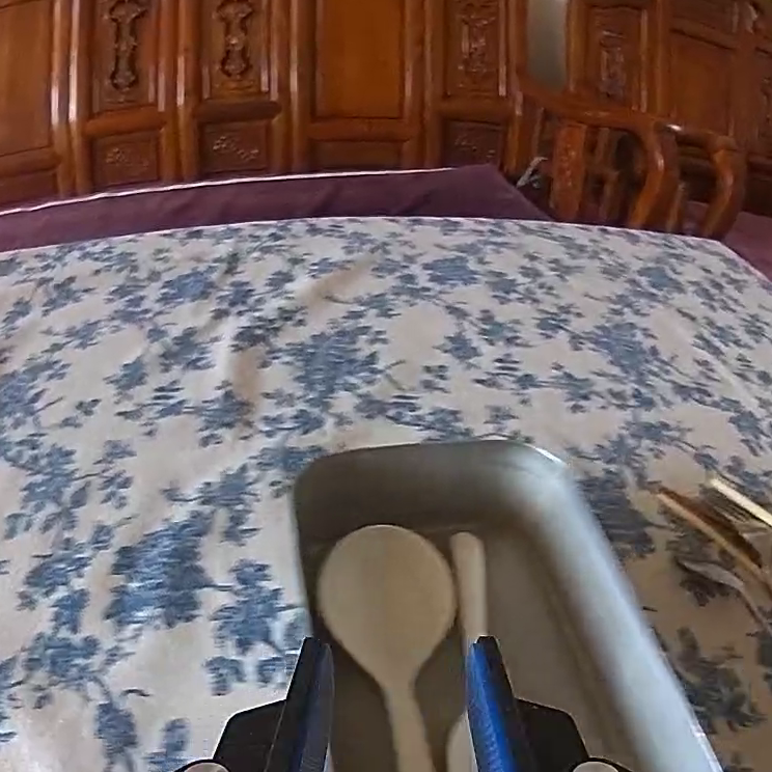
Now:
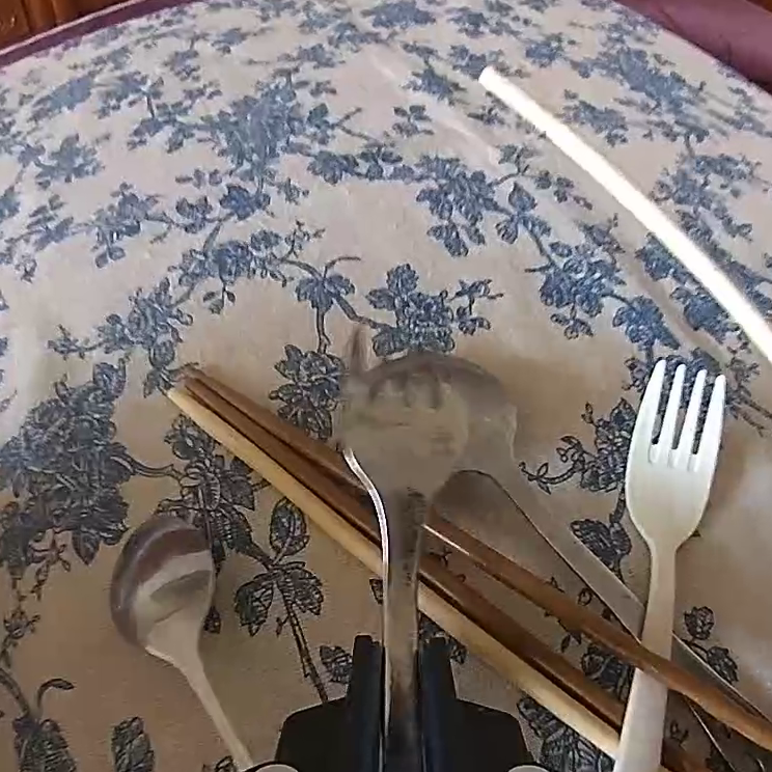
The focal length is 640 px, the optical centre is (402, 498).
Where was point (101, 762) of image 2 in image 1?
[674, 646]
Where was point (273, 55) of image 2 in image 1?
[599, 295]
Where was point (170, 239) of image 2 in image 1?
[611, 411]
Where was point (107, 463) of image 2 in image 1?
[633, 519]
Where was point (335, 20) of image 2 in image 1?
[623, 274]
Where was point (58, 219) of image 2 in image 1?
[521, 373]
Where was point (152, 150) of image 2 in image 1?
[562, 346]
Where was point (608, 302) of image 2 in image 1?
out of view
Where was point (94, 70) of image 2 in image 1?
[462, 257]
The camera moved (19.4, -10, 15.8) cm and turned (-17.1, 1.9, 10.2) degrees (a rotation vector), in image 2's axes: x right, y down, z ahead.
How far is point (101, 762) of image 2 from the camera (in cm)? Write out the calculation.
In image 1: (674, 646)
Lens distortion: too large to triangulate
Estimated depth ≈ 13.0 cm
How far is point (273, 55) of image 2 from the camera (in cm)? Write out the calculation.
In image 1: (599, 295)
Lens distortion: too large to triangulate
Estimated depth ≈ 31.4 cm
